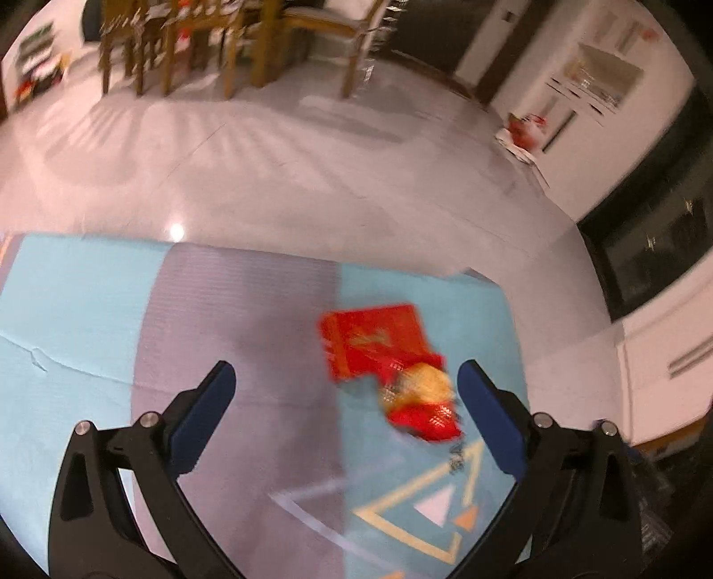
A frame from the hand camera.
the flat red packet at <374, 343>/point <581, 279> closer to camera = the flat red packet at <374, 343>
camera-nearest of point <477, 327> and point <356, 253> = point <477, 327>
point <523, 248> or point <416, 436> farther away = point <523, 248>
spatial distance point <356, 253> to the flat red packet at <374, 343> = 0.506 m
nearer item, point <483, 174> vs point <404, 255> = point <404, 255>
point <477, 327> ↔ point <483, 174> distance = 1.314 m
